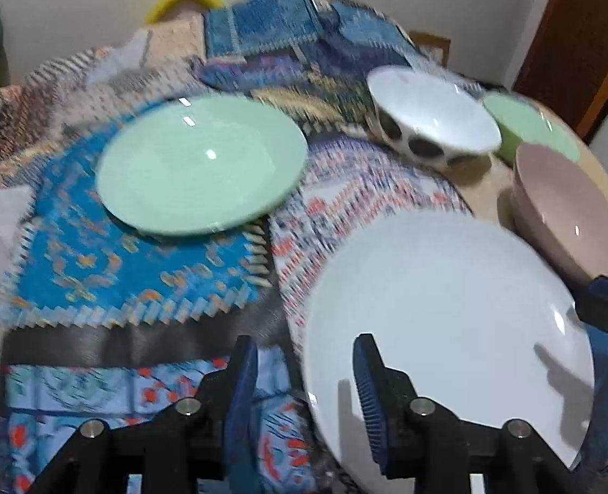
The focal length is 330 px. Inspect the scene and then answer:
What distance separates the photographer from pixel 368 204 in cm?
23.6

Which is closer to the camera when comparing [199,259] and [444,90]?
[199,259]

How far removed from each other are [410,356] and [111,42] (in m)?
1.666

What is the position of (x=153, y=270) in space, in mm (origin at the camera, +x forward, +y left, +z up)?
(206, 102, -15)

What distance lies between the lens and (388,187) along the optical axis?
24.9cm

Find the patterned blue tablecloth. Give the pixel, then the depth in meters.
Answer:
[135, 259], 0.210 meters

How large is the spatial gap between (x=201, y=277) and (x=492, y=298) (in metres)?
0.188

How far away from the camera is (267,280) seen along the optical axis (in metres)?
0.206

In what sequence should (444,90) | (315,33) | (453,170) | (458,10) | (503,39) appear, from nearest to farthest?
(453,170)
(444,90)
(315,33)
(458,10)
(503,39)

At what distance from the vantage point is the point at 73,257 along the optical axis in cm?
20.0

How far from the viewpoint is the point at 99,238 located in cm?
21.6

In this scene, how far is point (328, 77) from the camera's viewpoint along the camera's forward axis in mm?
422

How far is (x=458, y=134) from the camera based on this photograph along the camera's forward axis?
32.2 centimetres

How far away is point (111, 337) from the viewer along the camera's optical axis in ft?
0.570

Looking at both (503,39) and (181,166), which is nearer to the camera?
(181,166)

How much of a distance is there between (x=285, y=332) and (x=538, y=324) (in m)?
0.164

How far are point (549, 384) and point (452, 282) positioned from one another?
0.303 feet

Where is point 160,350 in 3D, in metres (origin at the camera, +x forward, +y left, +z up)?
(0.176, 0.086, -0.061)
